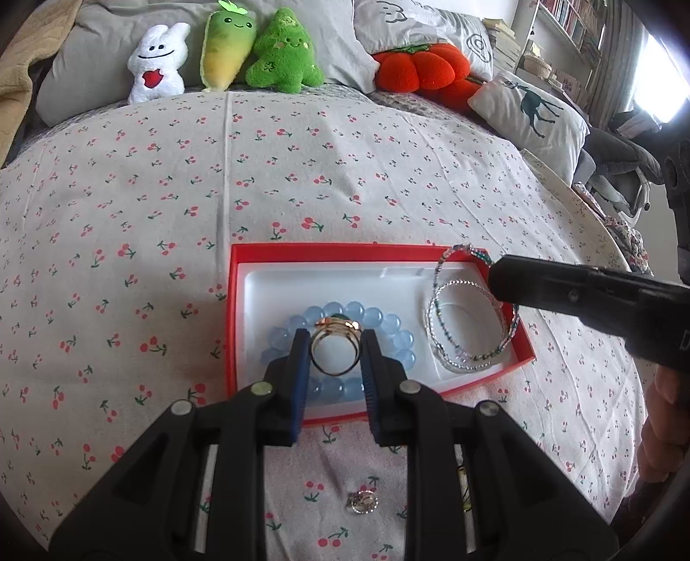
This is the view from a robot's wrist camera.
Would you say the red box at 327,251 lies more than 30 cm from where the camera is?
no
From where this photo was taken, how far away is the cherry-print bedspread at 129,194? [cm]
19.9 cm
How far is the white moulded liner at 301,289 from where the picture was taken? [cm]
14.5 cm
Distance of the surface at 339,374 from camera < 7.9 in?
yes
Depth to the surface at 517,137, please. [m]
0.549 m
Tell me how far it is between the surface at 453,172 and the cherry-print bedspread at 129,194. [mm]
420 mm
